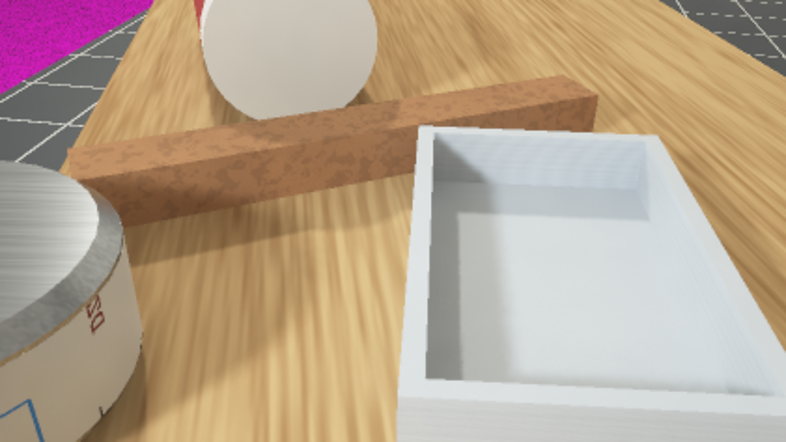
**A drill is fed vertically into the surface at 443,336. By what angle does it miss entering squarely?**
roughly 0°

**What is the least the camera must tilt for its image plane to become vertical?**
roughly 31°

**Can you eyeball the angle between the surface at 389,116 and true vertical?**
roughly 90°

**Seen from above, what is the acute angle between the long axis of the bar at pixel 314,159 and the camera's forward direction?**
roughly 66°

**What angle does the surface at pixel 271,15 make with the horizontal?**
roughly 90°

